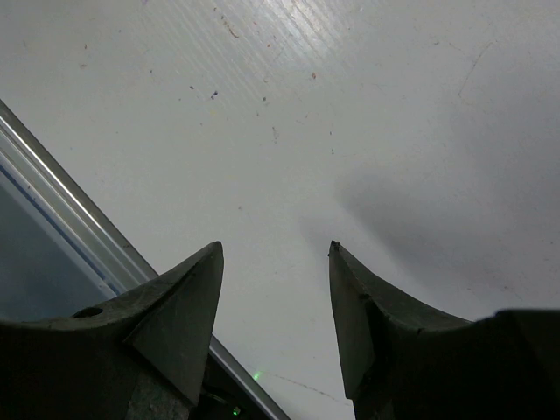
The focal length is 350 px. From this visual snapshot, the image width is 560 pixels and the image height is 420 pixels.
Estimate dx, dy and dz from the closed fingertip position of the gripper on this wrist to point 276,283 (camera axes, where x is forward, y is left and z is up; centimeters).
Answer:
(10.4, 0.2, -3.7)

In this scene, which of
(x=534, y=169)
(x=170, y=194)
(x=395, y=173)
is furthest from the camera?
(x=170, y=194)

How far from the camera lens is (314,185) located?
199 mm

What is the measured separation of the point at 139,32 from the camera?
0.20m

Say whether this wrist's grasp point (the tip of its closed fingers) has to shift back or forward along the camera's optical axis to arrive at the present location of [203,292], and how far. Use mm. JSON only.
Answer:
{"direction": "back", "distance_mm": 33}

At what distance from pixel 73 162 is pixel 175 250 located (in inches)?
4.61

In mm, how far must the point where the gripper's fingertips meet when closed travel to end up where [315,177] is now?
63

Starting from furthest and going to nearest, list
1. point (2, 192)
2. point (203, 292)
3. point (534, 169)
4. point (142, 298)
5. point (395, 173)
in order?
point (2, 192) > point (395, 173) > point (534, 169) > point (203, 292) > point (142, 298)

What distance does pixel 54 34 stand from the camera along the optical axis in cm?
23.1

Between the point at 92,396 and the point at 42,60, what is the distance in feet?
0.91

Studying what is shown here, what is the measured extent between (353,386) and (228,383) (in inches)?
11.67

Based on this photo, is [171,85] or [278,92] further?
[171,85]

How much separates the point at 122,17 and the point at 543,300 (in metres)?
0.28

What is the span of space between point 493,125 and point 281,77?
102 mm

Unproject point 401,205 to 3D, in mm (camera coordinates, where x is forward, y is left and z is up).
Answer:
(182, -60, 2)

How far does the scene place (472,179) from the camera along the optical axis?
6.30 inches

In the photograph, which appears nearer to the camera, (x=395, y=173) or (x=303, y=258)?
(x=395, y=173)

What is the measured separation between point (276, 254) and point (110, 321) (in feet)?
0.58

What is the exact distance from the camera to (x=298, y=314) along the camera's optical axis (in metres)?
0.26

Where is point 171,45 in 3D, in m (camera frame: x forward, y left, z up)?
(0.196, 0.067, 0.094)

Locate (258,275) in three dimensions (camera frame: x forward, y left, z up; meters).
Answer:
(0.258, 0.021, -0.050)

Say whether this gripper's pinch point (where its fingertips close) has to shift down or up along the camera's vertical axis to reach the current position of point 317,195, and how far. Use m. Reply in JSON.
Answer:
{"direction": "up", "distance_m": 0.026}

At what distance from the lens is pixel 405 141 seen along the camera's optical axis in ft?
0.54

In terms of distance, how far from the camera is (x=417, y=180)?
6.76 inches

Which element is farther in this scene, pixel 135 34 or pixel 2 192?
pixel 2 192

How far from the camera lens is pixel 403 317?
72 millimetres

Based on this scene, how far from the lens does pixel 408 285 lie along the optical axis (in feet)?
0.67
